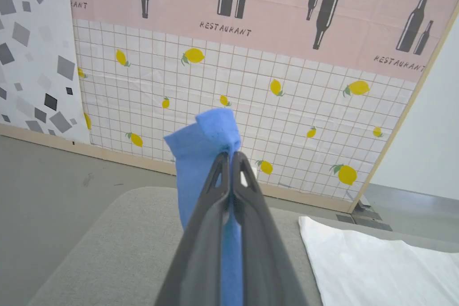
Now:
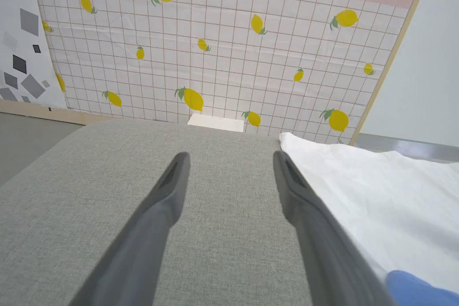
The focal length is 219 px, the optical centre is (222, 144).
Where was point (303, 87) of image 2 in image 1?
[315, 143]
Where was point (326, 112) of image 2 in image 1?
[335, 166]
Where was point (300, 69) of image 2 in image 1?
[313, 127]
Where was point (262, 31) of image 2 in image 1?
[280, 93]
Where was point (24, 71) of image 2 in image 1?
[54, 108]
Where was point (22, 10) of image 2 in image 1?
[60, 57]
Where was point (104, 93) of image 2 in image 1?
[127, 134]
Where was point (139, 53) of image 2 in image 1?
[165, 103]
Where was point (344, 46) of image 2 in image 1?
[355, 111]
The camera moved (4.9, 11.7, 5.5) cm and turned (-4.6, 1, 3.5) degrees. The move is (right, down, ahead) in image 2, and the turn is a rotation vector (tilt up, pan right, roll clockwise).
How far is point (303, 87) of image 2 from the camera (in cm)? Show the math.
Same point in image 1: (315, 143)
Lens distortion: small
With the camera's turn undone = (315, 143) rotated by (4.6, -1, -3.5) degrees = (310, 120)
Shift in y = 120 - 87 = 33 px
Pixels from centre = 120 - 144 = -24 px
Depth = (focal length · move down - pixels from centre · move ahead) / shift = (219 · 11.7 - (-24) · 5.5) / 33 = (2562.3 - (-132)) / 33 = 2694.3 / 33 = 81.6 cm
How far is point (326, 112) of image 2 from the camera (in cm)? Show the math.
Same point in image 1: (335, 166)
Lens distortion: small
With the camera's turn undone = (335, 166) rotated by (4.6, -1, -3.5) degrees = (330, 142)
Shift in y = 142 - 112 = 30 px
Pixels from centre = 142 - 144 = -2 px
Depth = (focal length · move down - pixels from centre · move ahead) / shift = (219 · 11.7 - (-2) · 5.5) / 30 = (2562.3 - (-11)) / 30 = 2573.3 / 30 = 85.8 cm
